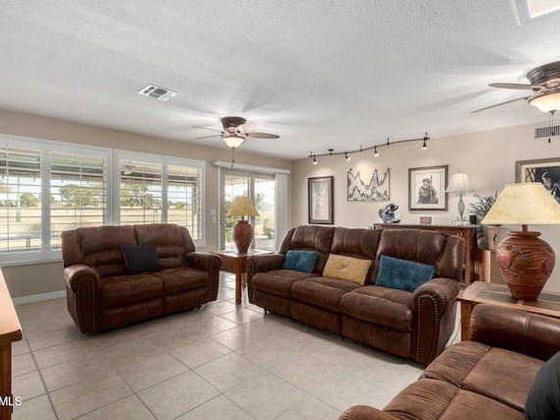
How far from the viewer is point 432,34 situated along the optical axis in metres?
2.22

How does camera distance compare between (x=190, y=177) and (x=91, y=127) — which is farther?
(x=190, y=177)

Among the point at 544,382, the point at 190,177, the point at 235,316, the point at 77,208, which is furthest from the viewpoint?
the point at 190,177

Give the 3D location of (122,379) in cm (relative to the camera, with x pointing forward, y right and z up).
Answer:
(222, -117, -126)

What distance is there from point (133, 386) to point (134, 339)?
0.83 metres

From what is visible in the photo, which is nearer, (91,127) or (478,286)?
(478,286)

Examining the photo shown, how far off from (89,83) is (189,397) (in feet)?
9.73

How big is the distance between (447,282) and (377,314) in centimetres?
68

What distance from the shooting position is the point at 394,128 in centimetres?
479

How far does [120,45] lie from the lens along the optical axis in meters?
2.27

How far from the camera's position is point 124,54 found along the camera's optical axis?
2.41 m

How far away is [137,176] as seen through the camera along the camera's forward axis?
4892mm

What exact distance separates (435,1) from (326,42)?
72 centimetres

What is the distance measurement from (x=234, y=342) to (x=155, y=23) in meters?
2.68

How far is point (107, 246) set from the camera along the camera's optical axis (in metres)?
3.60

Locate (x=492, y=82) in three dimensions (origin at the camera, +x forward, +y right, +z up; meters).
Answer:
(3.03, 2.04, 1.23)

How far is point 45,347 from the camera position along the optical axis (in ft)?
8.78

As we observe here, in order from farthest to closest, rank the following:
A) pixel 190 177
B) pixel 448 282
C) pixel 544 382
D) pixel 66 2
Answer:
pixel 190 177 > pixel 448 282 > pixel 66 2 > pixel 544 382

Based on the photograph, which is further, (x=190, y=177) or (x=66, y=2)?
(x=190, y=177)

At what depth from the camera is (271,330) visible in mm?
3167

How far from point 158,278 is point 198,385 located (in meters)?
1.52

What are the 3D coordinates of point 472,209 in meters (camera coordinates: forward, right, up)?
(5.10, 3.12, 0.01)

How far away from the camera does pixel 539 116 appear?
4.23 metres
